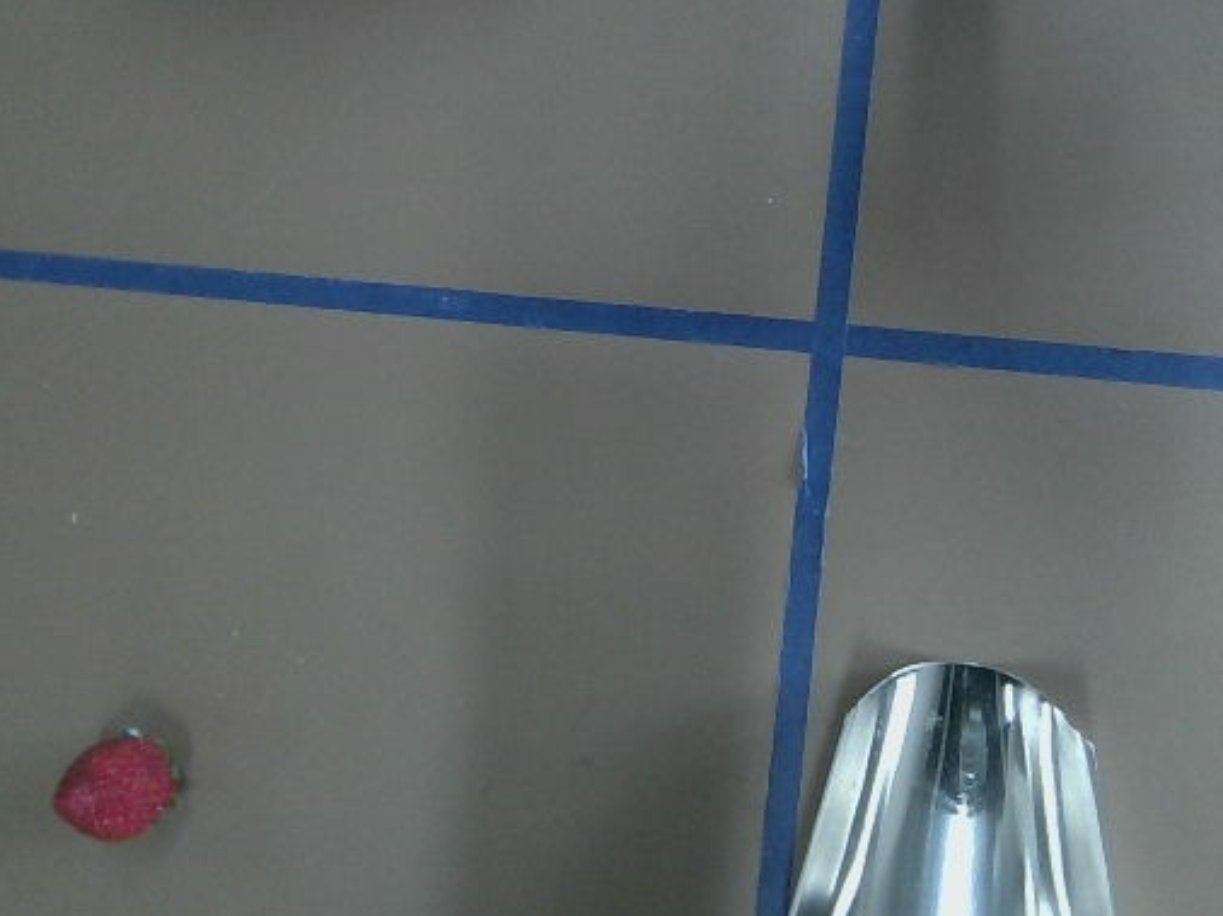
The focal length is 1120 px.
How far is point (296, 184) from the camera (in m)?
0.360
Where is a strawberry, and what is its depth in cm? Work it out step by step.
Pixel: (114, 789)
Edges: (85, 752), (156, 823)
Size in the image = sqrt((156 - 85)^2 + (823 - 752)^2) = 100 px
True size ≈ 3.1 cm
Distance = focal length * true size / size in the image = 1120 * 3.1 / 100 = 34.7 cm
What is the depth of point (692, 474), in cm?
34.5
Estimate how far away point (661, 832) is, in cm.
34.2
